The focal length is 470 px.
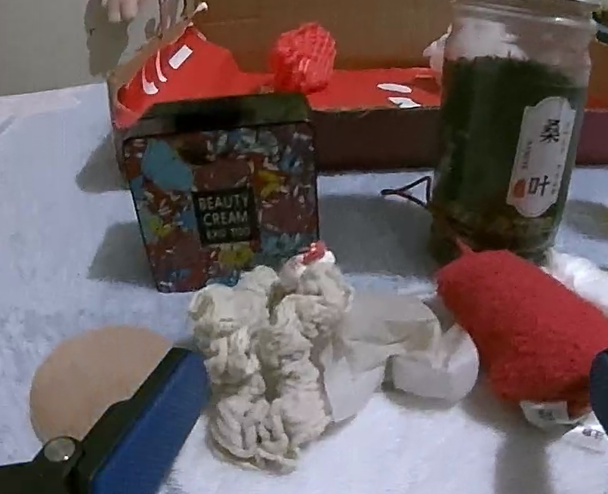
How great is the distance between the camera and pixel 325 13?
43.6 centimetres

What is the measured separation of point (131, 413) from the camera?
0.089 metres

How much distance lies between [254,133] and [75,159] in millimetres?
208

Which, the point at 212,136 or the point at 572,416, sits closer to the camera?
the point at 572,416

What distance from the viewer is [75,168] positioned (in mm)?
285

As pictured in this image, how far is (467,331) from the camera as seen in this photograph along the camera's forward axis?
0.432 feet

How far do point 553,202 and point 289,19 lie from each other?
0.374m

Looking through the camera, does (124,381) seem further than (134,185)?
No

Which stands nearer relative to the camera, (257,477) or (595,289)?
(257,477)

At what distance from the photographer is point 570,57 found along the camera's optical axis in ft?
0.414

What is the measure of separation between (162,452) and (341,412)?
0.164 ft

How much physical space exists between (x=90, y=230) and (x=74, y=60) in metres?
1.305

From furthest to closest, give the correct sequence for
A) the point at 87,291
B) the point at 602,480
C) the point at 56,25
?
the point at 56,25 > the point at 87,291 > the point at 602,480

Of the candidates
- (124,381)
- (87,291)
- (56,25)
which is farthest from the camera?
(56,25)

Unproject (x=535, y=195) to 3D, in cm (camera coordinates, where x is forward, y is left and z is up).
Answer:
(15.2, -8.3, 1.8)

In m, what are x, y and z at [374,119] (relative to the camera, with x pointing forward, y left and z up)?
(0.232, -0.036, 0.066)

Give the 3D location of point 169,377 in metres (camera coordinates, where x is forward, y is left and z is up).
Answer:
(0.103, 0.032, -0.030)

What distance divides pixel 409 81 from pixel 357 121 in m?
0.234

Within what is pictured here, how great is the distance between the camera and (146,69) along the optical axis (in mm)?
290

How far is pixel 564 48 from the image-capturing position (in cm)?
12.4

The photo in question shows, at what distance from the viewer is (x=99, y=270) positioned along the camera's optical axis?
0.192 metres

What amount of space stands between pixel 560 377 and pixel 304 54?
333 mm

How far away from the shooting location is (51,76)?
124.6 cm
